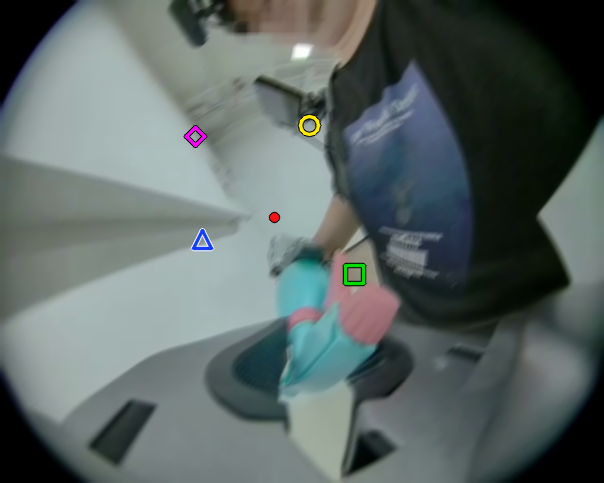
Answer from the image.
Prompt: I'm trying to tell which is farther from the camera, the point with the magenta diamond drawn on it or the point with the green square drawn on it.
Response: the point with the green square drawn on it

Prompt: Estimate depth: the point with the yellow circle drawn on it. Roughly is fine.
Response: 2.3 m

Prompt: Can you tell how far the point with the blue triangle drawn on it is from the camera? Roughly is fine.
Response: 0.7 m

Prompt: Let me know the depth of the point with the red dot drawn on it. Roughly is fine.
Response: 2.3 m

